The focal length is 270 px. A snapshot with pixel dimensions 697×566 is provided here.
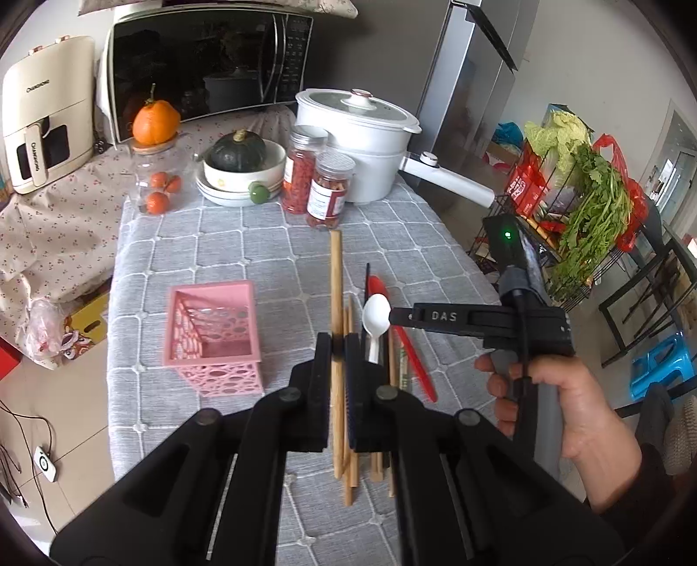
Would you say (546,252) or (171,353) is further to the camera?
(546,252)

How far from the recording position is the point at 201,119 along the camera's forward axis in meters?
0.465

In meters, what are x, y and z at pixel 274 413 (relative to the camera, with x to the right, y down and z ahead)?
(-0.017, 0.037, 0.063)

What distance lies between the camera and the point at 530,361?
137 millimetres

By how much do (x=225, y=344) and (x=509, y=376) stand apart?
0.918 feet

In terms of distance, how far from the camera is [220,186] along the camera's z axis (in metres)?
0.391

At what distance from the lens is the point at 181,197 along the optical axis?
16.54 inches

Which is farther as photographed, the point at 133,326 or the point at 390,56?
the point at 390,56

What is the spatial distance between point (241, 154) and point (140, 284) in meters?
0.255

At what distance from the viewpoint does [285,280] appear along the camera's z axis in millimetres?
354

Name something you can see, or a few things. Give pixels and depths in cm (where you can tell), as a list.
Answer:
- white spoon [377,312]: 32.4 cm
- white pot [357,143]: 39.2 cm
- dark squash [237,152]: 38.3 cm
- single wooden chopstick [336,278]
- pink perforated basket [213,336]: 26.3 cm
- grey quilted tablecloth [262,244]: 38.7 cm

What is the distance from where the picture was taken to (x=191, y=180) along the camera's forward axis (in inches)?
16.95

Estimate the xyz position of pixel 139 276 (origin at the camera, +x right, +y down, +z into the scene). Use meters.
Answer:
(-0.274, 0.002, 0.298)

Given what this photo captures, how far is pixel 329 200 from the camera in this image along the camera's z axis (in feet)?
1.275

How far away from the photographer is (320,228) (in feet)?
1.423

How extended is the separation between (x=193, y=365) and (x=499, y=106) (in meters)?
1.377

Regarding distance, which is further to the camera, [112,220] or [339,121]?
[112,220]

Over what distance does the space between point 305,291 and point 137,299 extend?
228 millimetres
